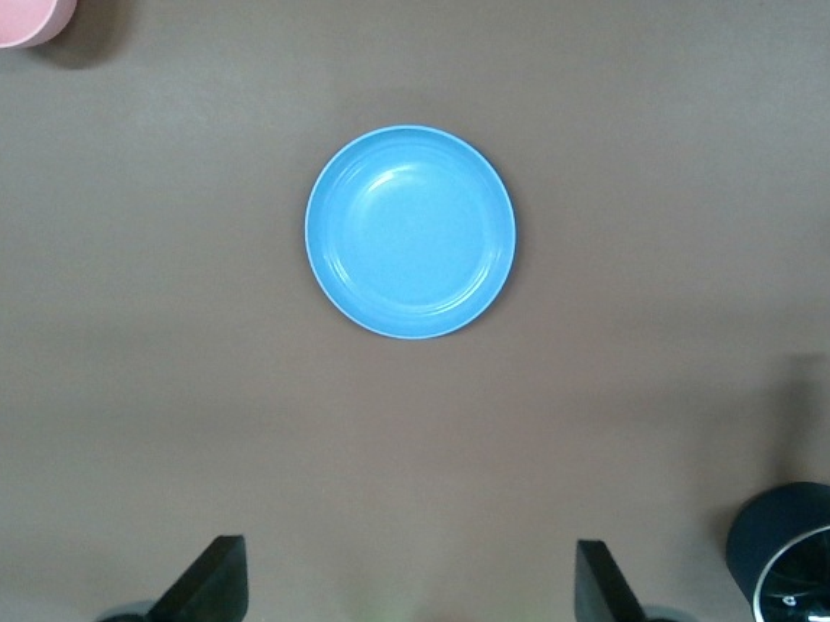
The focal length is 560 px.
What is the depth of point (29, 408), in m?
0.62
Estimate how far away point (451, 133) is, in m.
0.52
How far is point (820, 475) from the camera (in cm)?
60.4
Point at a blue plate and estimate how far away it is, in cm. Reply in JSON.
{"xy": [409, 217], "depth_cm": 53.7}
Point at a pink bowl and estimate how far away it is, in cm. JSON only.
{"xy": [20, 29], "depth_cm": 50.1}
